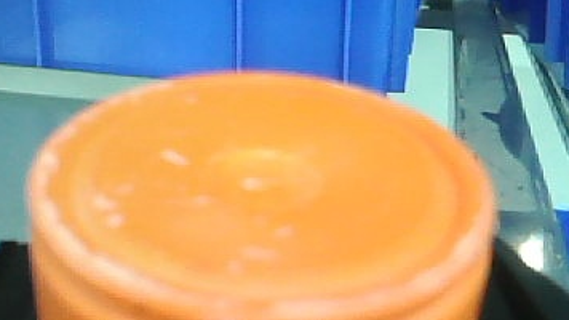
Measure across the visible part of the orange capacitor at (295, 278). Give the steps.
Actual size ≈ 4.6 cm
Opposite edges: (34, 278), (488, 278)
Apparent size = 488 - 34 = 454 px
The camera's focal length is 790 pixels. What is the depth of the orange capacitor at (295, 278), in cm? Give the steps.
Distance = focal length · actual size / apparent size = 790 · 4.6 / 454 = 8.0 cm
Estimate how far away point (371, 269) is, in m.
0.072
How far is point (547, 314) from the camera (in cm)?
9.6
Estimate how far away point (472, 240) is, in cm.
8.1
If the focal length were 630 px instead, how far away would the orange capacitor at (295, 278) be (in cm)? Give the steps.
Distance = focal length · actual size / apparent size = 630 · 4.6 / 454 = 6.4 cm
